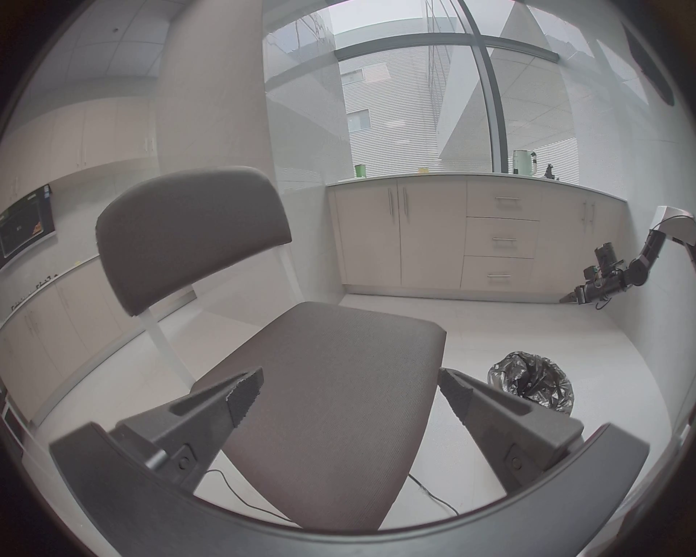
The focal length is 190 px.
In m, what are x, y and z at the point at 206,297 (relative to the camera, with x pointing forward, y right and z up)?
(1.281, -1.133, -0.145)

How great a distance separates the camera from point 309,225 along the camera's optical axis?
3.018 feet

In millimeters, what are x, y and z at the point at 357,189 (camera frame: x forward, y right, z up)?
(1021, 57, 517)

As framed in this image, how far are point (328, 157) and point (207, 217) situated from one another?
1006mm

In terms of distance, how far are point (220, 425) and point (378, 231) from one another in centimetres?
112.0

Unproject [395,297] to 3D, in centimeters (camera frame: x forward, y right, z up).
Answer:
(130.5, 33.7, -12.6)

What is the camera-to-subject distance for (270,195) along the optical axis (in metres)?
0.400

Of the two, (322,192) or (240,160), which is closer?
(240,160)

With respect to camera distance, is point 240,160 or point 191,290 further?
point 191,290

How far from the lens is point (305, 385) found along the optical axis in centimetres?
25.2

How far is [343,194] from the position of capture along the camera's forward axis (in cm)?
106.0

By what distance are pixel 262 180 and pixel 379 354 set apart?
0.440 m

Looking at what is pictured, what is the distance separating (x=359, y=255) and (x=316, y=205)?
41.8 centimetres

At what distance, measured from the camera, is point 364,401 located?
218 mm

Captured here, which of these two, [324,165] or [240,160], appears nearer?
[240,160]

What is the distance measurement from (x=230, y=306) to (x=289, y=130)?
1.138 metres

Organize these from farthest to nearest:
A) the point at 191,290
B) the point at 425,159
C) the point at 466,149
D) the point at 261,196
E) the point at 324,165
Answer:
the point at 191,290 → the point at 425,159 → the point at 466,149 → the point at 324,165 → the point at 261,196

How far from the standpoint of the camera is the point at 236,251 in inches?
13.33

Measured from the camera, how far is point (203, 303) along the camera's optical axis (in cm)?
135.0

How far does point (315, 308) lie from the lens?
46.0 centimetres

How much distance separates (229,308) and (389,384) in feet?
4.325

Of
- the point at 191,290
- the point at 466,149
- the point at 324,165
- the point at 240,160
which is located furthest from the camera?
the point at 191,290

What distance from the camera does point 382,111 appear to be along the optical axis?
1228 mm
